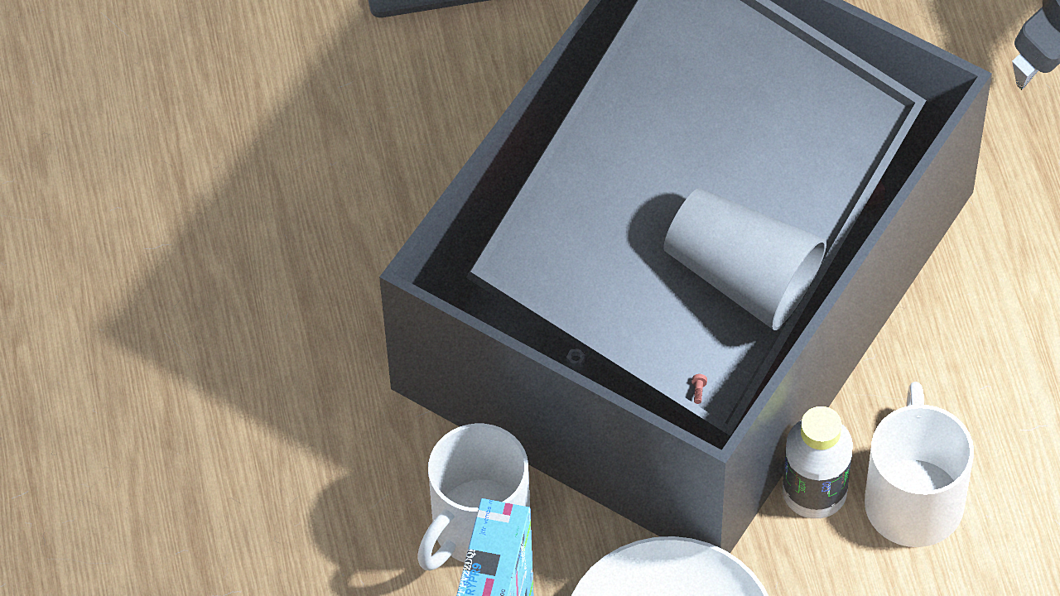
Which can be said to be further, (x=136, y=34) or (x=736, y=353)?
(x=136, y=34)

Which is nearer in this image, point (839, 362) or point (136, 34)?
point (839, 362)

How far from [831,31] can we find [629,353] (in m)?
0.32

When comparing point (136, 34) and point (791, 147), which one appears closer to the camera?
point (791, 147)

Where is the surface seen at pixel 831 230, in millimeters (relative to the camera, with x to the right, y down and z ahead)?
(232, -52, 2842)

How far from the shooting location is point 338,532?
2834 mm

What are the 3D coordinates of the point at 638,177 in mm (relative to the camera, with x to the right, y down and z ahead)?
(83, -92, 2820)

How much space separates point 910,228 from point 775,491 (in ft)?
0.75

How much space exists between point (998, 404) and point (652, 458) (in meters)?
0.32

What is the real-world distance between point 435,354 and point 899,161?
44.5 cm

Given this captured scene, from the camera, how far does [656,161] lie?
2.83 metres

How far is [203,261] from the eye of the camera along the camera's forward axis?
296.2cm

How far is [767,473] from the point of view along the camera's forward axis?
280.2cm

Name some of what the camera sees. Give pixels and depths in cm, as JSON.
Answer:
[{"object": "mug", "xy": [466, 480], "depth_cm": 284.7}, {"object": "cup", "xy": [745, 254], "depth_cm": 274.2}]

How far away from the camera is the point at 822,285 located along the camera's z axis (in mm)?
2936

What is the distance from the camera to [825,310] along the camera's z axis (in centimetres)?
273.1

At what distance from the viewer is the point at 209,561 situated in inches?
111.15

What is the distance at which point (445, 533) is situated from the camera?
2795mm
